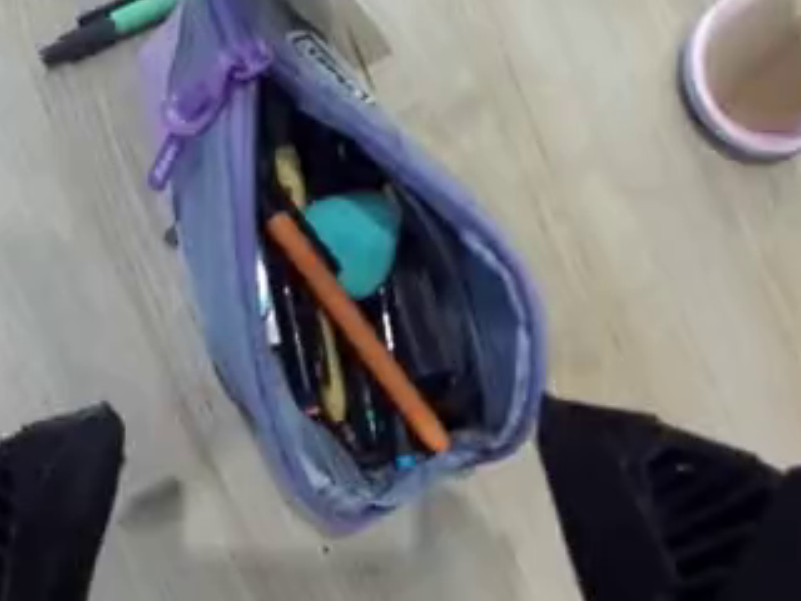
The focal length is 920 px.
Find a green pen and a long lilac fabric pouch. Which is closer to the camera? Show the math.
Green pen: pixel (141, 16), depth ~ 38.6 cm
Long lilac fabric pouch: pixel (234, 46), depth ~ 29.5 cm
Depths: 29.5 < 38.6
Answer: long lilac fabric pouch
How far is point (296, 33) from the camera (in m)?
0.321
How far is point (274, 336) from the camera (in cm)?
35.8
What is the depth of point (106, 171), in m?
0.386
